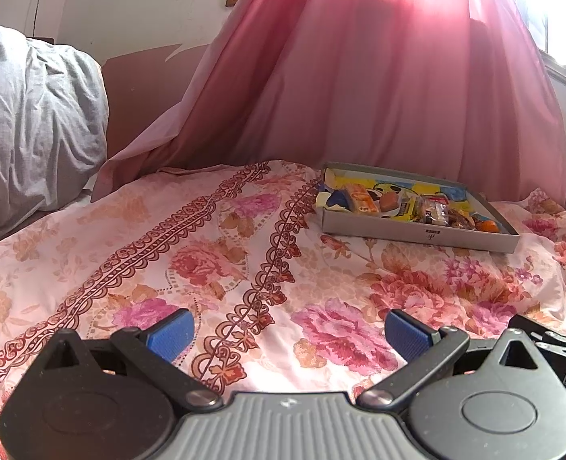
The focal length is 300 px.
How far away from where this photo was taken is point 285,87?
0.661 meters

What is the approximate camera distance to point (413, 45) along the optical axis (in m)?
0.605

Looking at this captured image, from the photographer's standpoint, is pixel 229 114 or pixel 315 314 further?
pixel 229 114

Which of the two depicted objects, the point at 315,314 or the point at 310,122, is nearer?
the point at 315,314

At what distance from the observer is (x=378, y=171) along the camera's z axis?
2.087 ft

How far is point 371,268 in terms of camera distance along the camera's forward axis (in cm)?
40.4

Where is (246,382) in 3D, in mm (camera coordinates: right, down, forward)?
(-29, 117, 207)

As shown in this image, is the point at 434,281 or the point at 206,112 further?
the point at 206,112

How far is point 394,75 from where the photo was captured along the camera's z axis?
673 millimetres

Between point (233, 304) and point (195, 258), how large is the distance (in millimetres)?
97

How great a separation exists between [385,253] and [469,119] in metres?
0.554

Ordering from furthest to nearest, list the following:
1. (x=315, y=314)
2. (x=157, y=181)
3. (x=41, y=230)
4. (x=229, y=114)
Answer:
(x=229, y=114) → (x=157, y=181) → (x=41, y=230) → (x=315, y=314)

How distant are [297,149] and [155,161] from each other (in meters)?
0.364

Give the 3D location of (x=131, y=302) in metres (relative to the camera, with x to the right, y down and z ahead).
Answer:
(-0.160, 0.074, 0.278)

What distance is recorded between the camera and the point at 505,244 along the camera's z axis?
1.324ft

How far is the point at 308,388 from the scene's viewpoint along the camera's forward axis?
0.227 metres

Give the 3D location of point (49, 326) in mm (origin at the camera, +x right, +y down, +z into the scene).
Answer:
(-239, 95, 223)

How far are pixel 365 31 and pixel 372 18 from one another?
1.99 inches

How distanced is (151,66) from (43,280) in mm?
860

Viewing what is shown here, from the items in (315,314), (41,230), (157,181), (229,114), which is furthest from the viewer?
(229,114)

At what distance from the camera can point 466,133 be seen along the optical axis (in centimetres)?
67.9

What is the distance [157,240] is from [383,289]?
0.323m

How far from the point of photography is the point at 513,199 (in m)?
0.604
